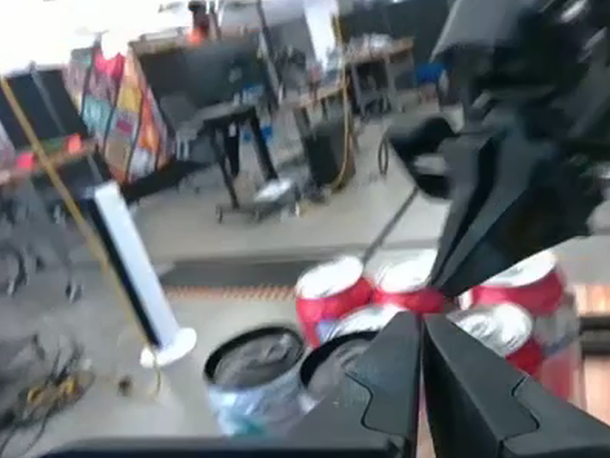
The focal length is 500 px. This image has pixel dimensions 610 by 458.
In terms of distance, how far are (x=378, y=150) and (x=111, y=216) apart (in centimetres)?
319.9

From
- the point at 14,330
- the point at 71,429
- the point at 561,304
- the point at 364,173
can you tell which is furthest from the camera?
the point at 364,173

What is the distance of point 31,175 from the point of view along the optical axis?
12.104ft

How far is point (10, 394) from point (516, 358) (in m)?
3.099

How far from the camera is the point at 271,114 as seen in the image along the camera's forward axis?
4516 mm

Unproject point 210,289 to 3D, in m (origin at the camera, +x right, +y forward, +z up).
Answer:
(-0.591, 3.300, -0.388)

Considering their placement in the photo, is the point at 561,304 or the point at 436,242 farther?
the point at 436,242

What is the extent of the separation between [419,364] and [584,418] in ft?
0.089

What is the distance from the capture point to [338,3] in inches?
211.37

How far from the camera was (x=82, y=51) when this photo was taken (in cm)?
526.6

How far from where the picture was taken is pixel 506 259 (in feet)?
0.745

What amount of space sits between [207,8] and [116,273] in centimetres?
345.5

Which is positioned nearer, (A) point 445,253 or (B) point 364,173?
(A) point 445,253

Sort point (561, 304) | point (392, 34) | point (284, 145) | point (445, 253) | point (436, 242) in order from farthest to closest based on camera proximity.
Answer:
point (392, 34), point (284, 145), point (436, 242), point (561, 304), point (445, 253)

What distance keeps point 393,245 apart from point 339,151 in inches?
62.19

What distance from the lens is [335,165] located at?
447.4cm

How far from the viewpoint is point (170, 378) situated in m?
2.472

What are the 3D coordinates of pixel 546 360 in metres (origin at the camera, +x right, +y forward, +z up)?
(0.164, 0.318, -0.089)

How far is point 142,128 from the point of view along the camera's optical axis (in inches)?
219.21

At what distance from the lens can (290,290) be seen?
2946 millimetres

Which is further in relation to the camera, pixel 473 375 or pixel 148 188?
pixel 148 188

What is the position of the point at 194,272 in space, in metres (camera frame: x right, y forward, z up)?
(-0.754, 3.631, -0.306)

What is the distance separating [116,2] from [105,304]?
324.3 centimetres
